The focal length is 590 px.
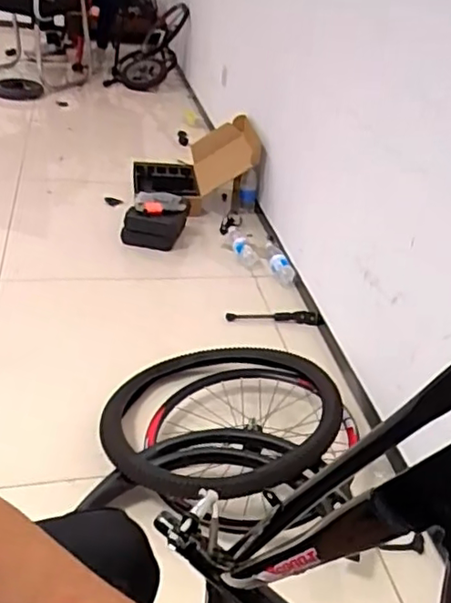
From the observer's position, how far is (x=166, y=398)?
141.3 centimetres

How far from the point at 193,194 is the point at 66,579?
197.6 cm

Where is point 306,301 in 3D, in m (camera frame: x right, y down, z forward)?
(0.257, 0.001, 1.842)

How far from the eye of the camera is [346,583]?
3.608ft

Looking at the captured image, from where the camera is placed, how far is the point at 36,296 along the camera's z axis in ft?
6.331

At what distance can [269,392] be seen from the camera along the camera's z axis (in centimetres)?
149.6

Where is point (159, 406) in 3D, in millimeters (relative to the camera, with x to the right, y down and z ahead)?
(-148, 243, 1383)

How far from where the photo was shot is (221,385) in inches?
57.38

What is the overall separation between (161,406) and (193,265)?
80.7 centimetres

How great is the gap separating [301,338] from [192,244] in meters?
0.616

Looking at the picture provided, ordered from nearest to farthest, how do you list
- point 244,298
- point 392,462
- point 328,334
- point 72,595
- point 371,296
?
point 72,595, point 392,462, point 371,296, point 328,334, point 244,298

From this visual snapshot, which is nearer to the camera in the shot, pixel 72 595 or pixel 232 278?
pixel 72 595

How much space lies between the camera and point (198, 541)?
59.2 centimetres

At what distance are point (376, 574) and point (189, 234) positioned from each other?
138.8cm

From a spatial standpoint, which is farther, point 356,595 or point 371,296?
point 371,296

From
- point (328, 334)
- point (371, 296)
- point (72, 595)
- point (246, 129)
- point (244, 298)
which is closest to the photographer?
point (72, 595)

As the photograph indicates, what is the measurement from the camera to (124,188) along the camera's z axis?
92.89 inches

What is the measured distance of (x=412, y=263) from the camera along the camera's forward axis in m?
1.288

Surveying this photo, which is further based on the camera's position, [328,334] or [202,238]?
[202,238]

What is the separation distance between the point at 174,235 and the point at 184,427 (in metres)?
0.832

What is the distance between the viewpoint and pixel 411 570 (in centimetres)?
113.1

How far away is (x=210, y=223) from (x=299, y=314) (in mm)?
629

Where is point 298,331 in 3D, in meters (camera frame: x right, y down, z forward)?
(0.221, 0.090, 1.761)
